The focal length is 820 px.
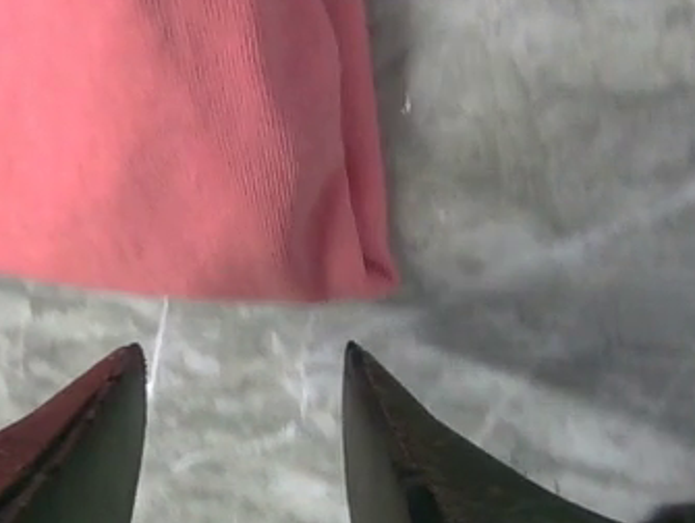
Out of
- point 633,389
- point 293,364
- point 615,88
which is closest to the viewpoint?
point 615,88

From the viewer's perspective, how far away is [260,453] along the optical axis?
0.194 metres

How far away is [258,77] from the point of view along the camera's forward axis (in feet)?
0.406

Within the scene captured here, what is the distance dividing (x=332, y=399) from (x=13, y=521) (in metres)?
0.108

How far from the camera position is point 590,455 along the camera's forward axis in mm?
155

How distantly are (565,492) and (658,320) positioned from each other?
43 mm

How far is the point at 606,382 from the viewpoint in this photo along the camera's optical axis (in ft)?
0.483

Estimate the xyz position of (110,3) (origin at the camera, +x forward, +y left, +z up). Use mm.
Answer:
(125, 37, 40)

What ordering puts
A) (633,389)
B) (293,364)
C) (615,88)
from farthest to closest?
(293,364) > (633,389) > (615,88)

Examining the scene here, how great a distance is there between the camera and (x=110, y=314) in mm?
195

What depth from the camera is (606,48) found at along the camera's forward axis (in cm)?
12.3

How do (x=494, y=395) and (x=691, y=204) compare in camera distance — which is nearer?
(x=691, y=204)

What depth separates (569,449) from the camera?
0.157 metres

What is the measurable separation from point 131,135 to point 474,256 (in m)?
0.063

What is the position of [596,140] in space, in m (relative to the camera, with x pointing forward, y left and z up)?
(0.130, -0.038, 0.019)

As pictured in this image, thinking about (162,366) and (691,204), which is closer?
(691,204)

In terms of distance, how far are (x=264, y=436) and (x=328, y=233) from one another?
0.069m

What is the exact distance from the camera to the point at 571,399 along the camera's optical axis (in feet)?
0.498

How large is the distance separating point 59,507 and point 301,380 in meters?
0.094

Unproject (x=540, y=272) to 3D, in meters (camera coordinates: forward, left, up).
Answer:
(0.143, -0.033, -0.002)

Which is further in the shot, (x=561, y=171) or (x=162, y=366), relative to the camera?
(x=162, y=366)

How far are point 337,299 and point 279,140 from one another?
0.120 ft

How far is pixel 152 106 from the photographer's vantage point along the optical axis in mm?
131
